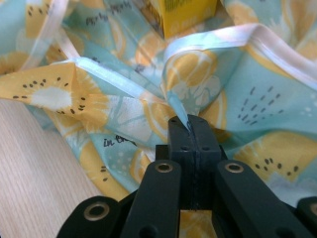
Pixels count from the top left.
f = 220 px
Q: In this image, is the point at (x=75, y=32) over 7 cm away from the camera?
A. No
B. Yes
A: B
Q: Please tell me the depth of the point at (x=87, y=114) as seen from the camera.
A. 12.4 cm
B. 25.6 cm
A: A
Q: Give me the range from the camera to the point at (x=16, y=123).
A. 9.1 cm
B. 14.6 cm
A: B
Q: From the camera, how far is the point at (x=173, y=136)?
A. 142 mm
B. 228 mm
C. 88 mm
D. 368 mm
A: C
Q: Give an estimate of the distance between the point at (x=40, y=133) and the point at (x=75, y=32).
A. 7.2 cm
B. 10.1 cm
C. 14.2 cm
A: A
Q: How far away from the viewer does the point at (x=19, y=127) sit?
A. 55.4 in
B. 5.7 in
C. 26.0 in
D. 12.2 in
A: B
